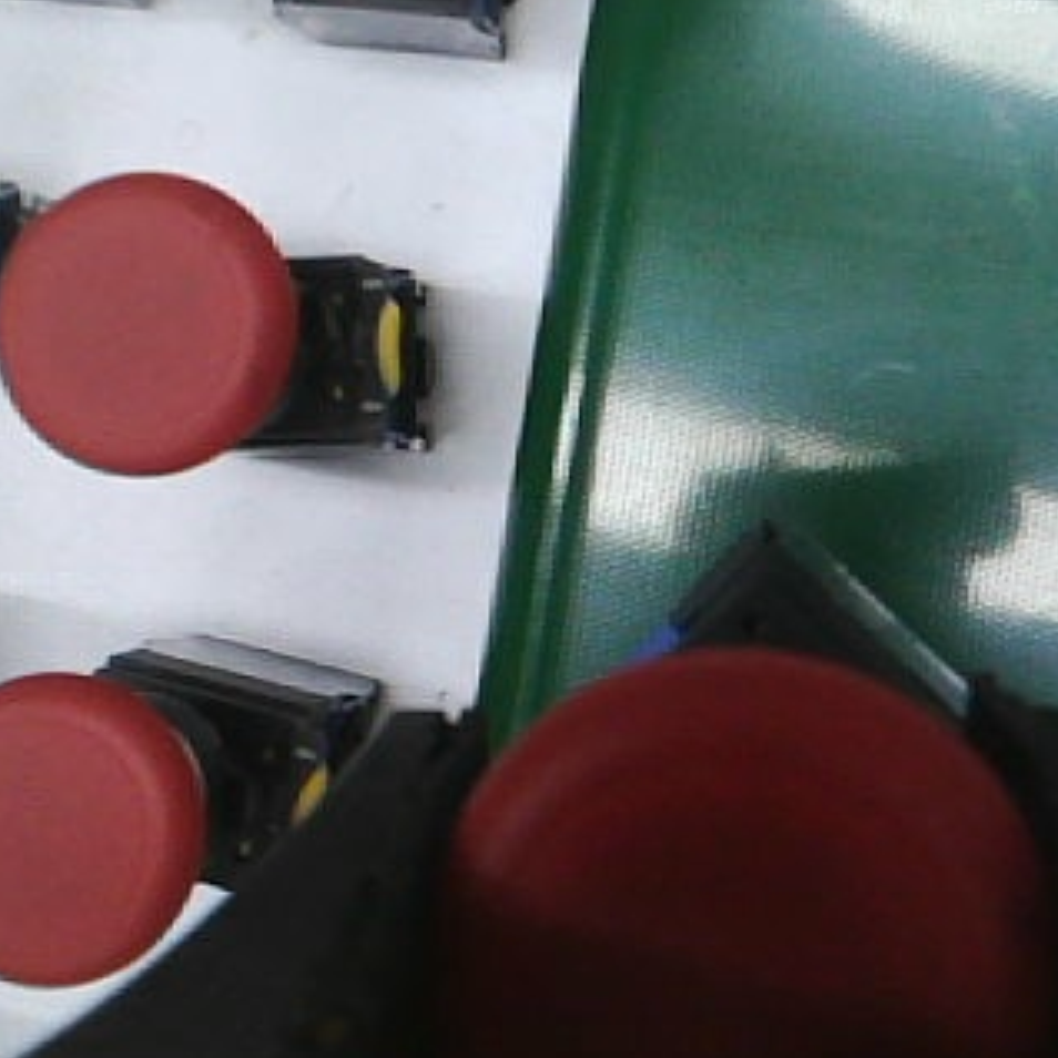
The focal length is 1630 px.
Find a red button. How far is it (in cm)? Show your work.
Pixel: (750, 903)
Endpoints: (444, 979), (1049, 979)
Span in pixels = 1049 - 444 = 605 px
True span ~ 3.6 cm
Depth = focal length * true span / span in pixels = 1630 * 3.6 / 605 = 9.7 cm
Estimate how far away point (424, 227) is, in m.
0.275
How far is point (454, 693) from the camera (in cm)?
26.9
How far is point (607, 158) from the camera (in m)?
0.204
